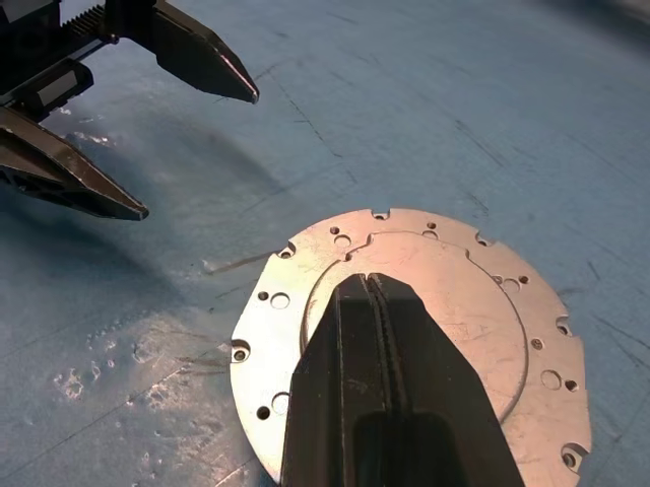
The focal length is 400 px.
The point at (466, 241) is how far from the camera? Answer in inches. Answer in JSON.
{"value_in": 5.0}
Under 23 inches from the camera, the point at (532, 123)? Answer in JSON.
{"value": true}
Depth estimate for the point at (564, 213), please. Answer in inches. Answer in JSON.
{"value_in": 8.2}
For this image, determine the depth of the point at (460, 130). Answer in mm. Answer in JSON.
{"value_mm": 244}
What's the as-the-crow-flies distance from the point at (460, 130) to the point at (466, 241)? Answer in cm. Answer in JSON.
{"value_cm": 14.1}
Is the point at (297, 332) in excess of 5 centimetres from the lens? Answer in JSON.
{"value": true}
